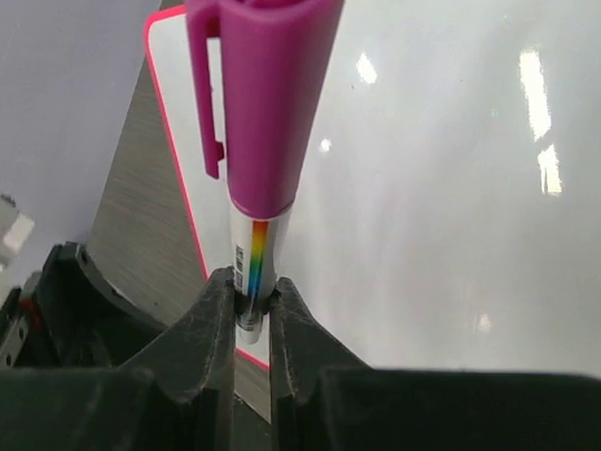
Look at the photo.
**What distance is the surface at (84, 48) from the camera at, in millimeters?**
around 757mm

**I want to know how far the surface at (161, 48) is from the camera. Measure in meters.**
around 0.365m

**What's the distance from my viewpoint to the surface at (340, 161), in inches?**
around 10.9in

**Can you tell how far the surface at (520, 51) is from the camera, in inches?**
around 7.7in

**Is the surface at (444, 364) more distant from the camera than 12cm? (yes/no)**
yes

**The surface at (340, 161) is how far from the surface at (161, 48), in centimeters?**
around 17.9cm

